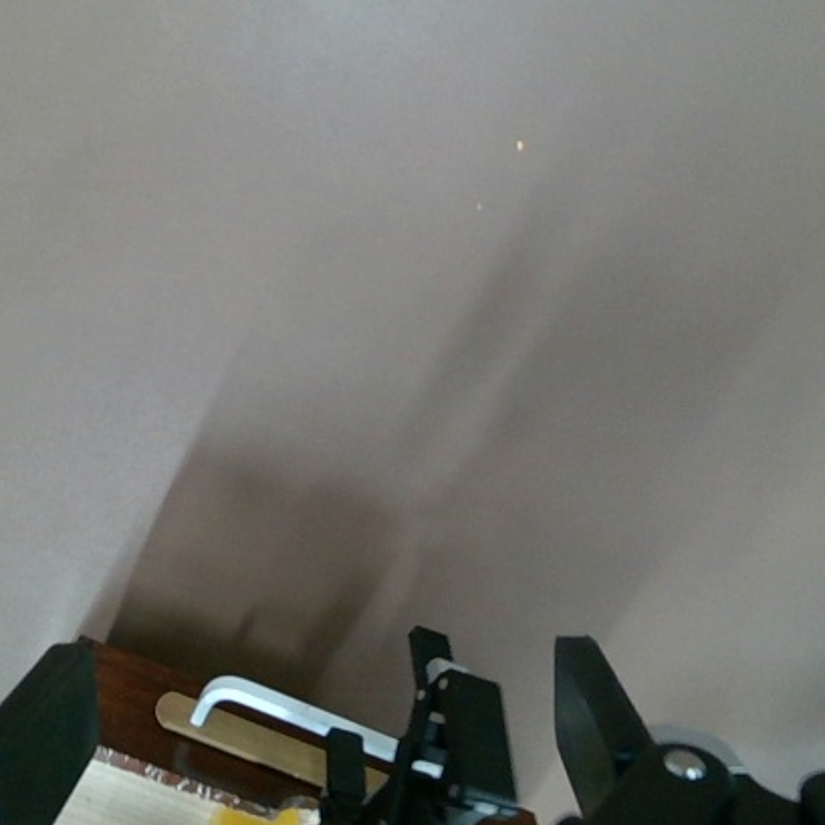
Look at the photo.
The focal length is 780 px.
Is the handle at pixel (263, 702) on the gripper's right or left side?
left
Up-down offset from the TCP line to the handle at pixel (263, 702), per the wrist camera in centimeters? Leave out the unit. Use signs: + is down.
16.2
Determine if the end effector, advanced 10 centimeters along its pointing direction, would still be short of the handle at pixel (263, 702). Reply YES or NO.
YES
